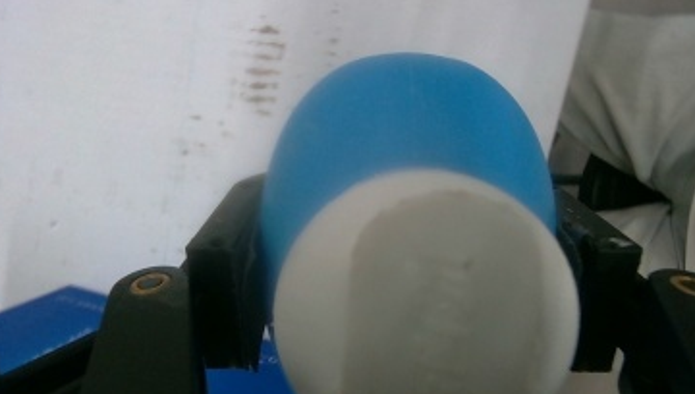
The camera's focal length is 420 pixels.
the spot at (53, 168) distance from viewpoint (mm) = 378
the spot at (163, 45) depth (from camera) (mm) = 350
the spot at (628, 215) vs the spot at (406, 147) nearer = spot at (406, 147)
viewer distance to the spot at (222, 296) (mm) = 75
